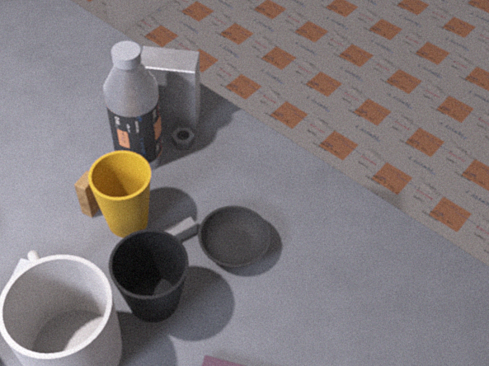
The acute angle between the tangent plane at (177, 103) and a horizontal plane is 90°.
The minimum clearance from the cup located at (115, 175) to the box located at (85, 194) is 0.010 m.
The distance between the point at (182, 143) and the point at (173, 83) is 0.077 m.
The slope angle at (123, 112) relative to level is 90°.
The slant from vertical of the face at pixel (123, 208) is 6°.
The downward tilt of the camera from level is 53°.
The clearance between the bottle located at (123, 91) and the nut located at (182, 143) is 0.015 m.
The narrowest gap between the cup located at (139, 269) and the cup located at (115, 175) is 0.035 m.
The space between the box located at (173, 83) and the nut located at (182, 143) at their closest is 0.008 m.
